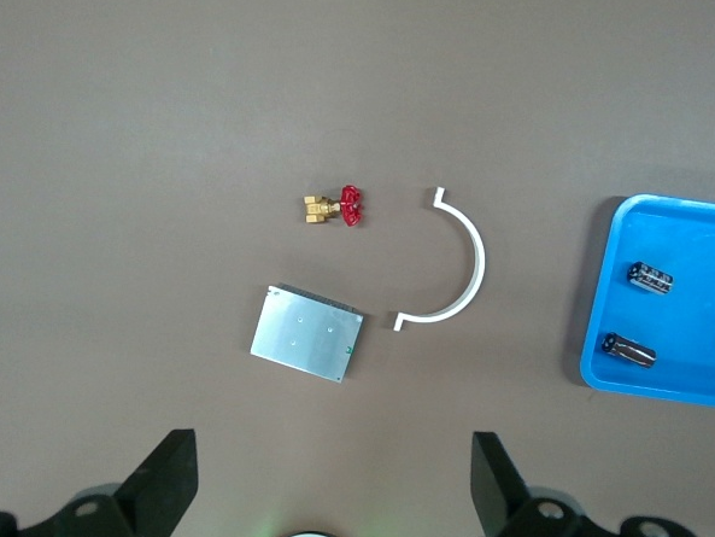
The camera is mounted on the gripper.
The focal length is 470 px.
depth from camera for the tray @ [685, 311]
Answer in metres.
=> 0.626 metres
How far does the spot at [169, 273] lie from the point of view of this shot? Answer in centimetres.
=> 65.7 centimetres
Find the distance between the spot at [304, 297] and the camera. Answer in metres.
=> 0.614 metres
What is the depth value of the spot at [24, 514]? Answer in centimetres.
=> 72.1 centimetres
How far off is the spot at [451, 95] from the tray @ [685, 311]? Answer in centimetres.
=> 43.2 centimetres
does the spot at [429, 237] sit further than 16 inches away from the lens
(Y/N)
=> Y
